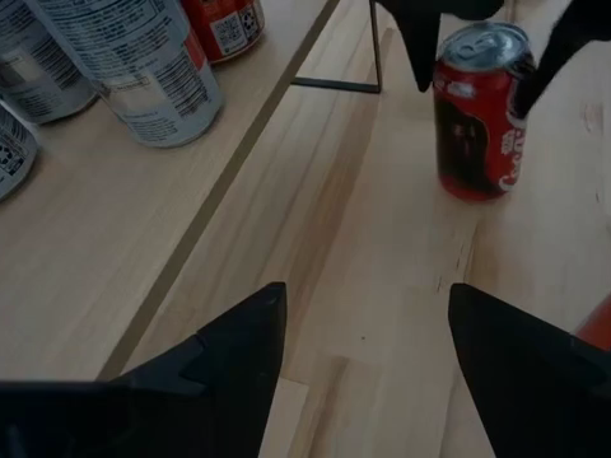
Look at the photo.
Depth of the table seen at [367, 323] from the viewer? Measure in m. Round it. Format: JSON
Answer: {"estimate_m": 0.30}
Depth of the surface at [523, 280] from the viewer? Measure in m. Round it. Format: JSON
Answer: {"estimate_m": 0.29}
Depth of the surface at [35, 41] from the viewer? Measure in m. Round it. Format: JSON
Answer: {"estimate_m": 0.23}
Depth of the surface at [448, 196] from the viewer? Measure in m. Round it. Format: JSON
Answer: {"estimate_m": 0.35}
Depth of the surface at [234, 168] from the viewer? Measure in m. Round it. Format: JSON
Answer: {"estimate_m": 0.22}
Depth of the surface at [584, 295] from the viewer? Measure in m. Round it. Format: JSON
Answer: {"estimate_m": 0.28}
